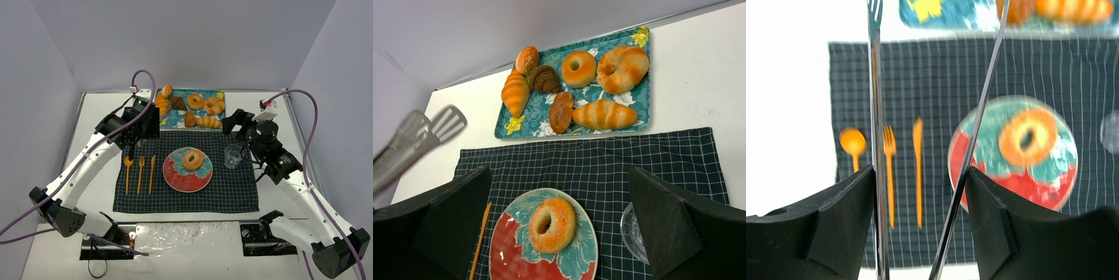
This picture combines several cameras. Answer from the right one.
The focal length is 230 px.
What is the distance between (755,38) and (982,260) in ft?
1.597

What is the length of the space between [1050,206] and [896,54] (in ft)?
1.211

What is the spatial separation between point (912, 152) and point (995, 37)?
9.61 inches

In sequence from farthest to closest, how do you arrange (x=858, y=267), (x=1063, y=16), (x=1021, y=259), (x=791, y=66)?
1. (x=791, y=66)
2. (x=1063, y=16)
3. (x=858, y=267)
4. (x=1021, y=259)

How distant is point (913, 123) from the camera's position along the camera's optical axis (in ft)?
1.299

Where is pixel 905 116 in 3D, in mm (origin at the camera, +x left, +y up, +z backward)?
(43, 47, -396)

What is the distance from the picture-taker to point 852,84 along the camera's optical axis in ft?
1.283

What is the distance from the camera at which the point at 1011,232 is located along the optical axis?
6.5 centimetres

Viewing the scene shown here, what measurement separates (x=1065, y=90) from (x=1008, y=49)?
122 millimetres

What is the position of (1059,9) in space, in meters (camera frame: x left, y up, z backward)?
(-0.205, 0.212, -0.357)

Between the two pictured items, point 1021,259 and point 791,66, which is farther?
point 791,66

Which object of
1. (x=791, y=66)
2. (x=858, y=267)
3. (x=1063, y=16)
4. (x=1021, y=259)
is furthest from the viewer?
(x=791, y=66)

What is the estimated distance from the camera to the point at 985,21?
0.386 m

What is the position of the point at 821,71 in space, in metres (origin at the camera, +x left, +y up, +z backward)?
(0.188, 0.123, -0.390)

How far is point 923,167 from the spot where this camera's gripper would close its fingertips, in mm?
253

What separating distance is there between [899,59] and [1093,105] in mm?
347

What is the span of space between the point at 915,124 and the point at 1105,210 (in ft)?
1.206

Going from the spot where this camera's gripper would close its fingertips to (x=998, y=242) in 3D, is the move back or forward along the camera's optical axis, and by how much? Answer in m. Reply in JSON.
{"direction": "back", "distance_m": 0.072}

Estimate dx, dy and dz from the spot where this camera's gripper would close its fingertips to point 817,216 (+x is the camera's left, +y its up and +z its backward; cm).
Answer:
(3.1, -0.7, 7.6)

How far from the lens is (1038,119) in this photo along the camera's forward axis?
1.167ft

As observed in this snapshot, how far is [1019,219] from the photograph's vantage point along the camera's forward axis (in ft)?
0.199

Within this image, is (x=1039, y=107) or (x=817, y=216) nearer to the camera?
(x=817, y=216)

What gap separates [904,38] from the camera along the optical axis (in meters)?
0.388

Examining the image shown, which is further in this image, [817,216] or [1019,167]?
[1019,167]

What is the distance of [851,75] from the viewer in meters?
0.390

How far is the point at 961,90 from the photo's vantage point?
1.293ft

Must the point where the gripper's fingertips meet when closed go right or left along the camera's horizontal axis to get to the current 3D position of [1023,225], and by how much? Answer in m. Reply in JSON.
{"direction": "right", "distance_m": 0.029}
